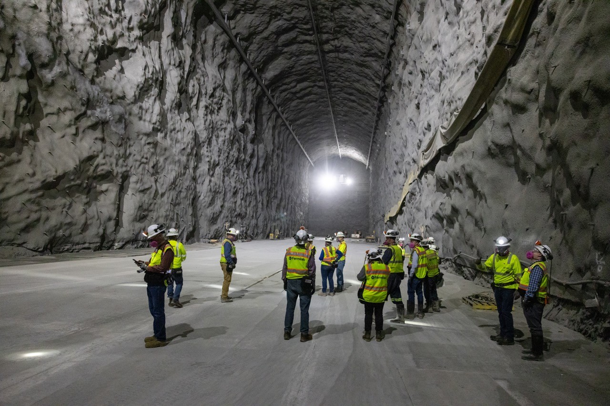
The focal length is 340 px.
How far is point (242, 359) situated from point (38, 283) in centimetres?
570

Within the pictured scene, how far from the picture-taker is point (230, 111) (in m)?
22.1

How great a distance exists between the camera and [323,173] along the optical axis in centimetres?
5222

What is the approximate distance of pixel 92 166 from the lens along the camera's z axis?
12.3 m

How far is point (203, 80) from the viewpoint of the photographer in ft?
63.1

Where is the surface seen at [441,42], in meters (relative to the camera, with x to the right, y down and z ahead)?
(5.25, -6.20, 13.06)

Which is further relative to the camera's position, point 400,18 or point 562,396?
point 400,18

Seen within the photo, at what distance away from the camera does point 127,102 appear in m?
14.1

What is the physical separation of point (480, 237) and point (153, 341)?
8.61m

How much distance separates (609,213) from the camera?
479cm

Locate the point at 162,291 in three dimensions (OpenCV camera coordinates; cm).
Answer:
(-193, 120, 459)

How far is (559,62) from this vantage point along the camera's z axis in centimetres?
580

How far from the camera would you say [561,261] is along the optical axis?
5.89 metres

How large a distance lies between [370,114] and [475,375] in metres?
28.1

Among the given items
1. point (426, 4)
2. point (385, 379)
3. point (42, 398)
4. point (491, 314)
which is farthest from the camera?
point (426, 4)

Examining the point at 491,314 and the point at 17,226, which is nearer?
the point at 491,314

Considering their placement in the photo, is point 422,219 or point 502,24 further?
point 422,219

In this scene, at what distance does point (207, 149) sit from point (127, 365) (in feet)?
55.7

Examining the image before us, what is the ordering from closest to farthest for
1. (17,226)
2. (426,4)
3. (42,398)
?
(42,398)
(17,226)
(426,4)

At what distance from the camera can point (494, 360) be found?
4.51 metres

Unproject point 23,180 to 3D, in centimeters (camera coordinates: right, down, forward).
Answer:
(-849, -69, 1021)

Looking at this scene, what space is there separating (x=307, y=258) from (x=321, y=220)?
46.0 meters

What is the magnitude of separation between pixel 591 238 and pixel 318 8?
18.0m
